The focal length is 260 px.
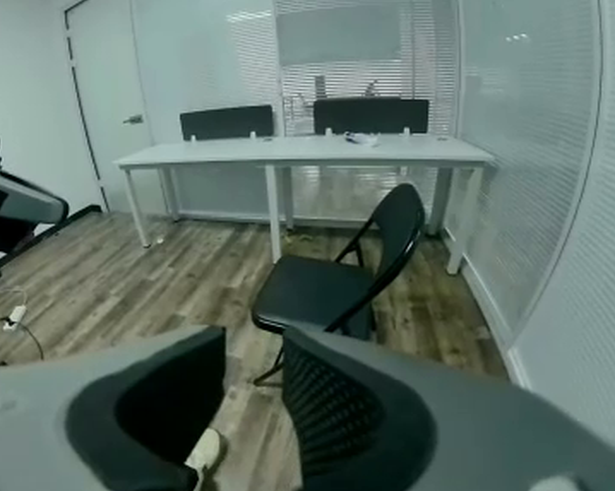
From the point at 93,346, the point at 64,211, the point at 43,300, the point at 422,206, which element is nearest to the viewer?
the point at 64,211

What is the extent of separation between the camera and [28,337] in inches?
37.42

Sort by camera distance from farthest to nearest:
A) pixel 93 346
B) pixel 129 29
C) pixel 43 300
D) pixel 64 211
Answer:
pixel 129 29 > pixel 43 300 > pixel 93 346 > pixel 64 211

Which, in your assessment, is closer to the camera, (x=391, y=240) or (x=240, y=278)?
(x=391, y=240)

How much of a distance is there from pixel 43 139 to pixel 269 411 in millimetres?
2965

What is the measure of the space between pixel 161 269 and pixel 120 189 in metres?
1.386

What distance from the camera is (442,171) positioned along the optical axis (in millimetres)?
1788

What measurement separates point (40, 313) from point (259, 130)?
6.610ft

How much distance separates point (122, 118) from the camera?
5.955 feet

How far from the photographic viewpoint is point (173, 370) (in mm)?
73

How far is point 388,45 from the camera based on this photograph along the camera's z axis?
139.7 centimetres

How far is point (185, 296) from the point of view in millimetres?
1440

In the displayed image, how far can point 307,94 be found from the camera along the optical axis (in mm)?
1628

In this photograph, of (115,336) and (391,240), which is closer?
(391,240)

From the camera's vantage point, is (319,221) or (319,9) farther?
(319,221)

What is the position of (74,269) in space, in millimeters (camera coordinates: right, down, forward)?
(-1787, 260, 1525)

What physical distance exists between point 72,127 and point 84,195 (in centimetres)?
80.5

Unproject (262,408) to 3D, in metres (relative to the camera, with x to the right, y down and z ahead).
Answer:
(-0.151, 0.646, 0.948)

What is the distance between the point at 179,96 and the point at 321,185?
1383mm

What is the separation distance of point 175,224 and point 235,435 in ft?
6.190

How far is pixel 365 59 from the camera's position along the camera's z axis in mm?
1460

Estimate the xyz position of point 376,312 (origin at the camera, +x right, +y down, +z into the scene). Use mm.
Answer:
(364, 354, 1386)

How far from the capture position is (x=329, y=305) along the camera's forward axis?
891mm
